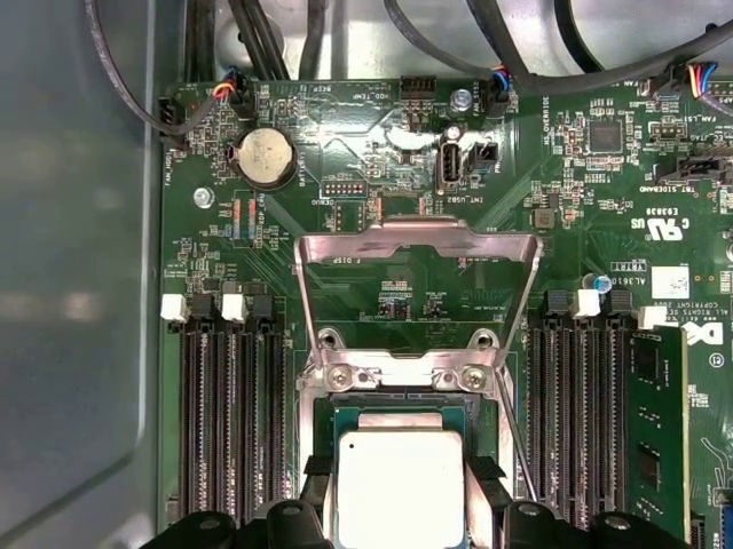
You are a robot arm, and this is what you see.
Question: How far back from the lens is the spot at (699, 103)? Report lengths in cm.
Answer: 16.2

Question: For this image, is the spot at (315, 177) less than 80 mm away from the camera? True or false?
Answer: False.

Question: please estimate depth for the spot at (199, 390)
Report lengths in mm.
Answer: 164

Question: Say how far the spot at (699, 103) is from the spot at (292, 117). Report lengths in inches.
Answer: 5.8

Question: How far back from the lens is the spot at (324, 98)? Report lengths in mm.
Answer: 167

